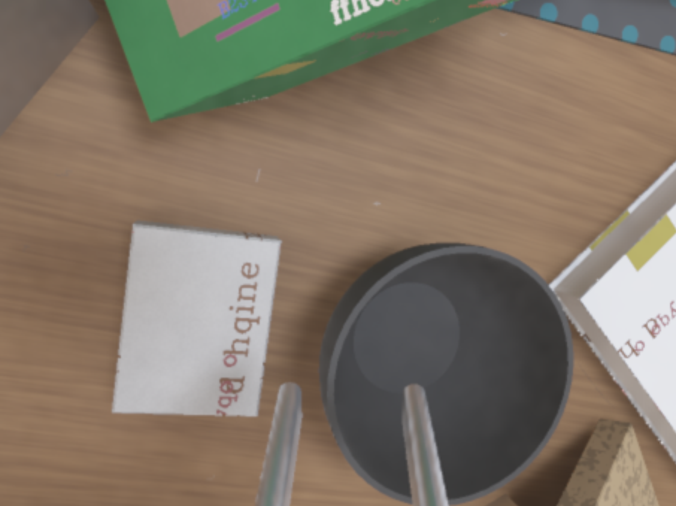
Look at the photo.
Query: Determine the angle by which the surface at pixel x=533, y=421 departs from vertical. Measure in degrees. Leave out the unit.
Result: 3
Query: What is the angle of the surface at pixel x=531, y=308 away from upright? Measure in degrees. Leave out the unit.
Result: 9
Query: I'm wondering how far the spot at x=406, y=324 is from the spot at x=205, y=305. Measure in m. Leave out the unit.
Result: 0.075
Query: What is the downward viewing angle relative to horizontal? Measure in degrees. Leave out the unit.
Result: 73
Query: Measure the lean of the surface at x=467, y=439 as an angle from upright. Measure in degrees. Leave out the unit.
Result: 20
